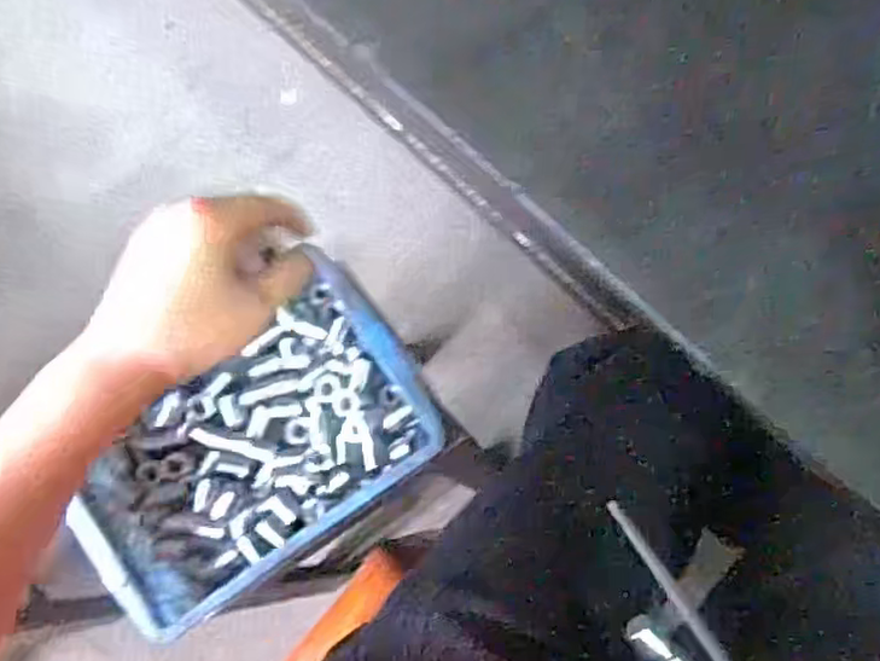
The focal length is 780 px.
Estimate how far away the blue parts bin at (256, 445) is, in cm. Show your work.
Opposite edges: (97, 576), (398, 336)
Real size ≈ 28.1 cm
Size in pixels = √((398 − 97)² + (576 − 336)²) = 385 px
Distance = focal length × real size / size in pixels = 780 × 28.1 / 385 = 56.9 cm
